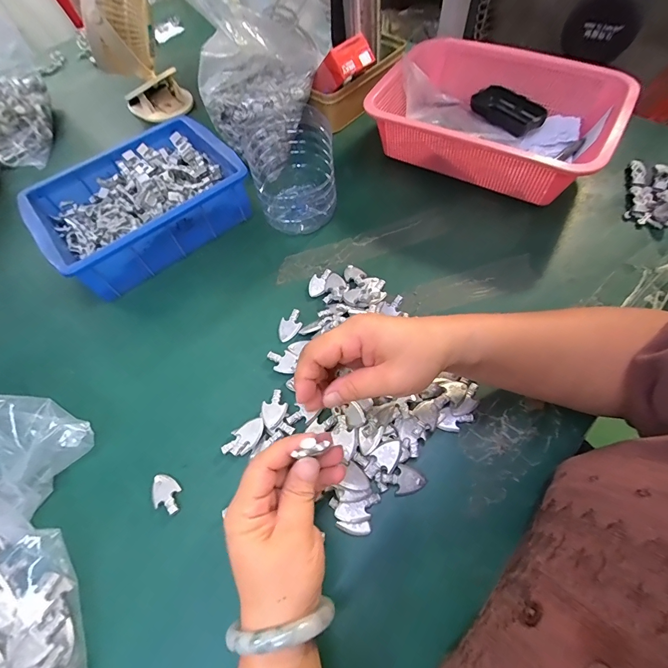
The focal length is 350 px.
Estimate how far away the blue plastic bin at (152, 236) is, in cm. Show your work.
Edges: (47, 260), (243, 162)
True size ≈ 28.7 cm
Size in pixels = sqrt((243 - 47)^2 + (260 - 162)^2) = 219 px
Depth = focal length * true size / size in pixels = 350 * 28.7 / 219 = 45.9 cm
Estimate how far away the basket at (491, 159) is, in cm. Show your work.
Edges: (382, 77), (616, 150)
True size ≈ 34.5 cm
Size in pixels = sqrt((616 - 382)^2 + (150 - 77)^2) = 245 px
Depth = focal length * true size / size in pixels = 350 * 34.5 / 245 = 49.3 cm
